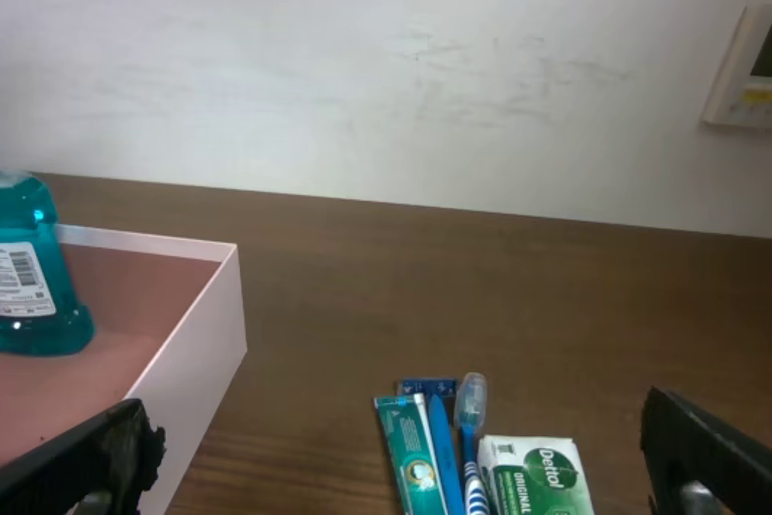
Prompt: Sideways adjustment for the green Dettol soap pack (centimetres)? Count left as positive.
Response: -8.2

Prompt: left or right of the gripper, the blue toothbrush located at (473, 392)?
Response: right

Prompt: Looking down from my wrist, is the toothpaste tube located at (401, 410) off to my left? Yes or no?
Response: no

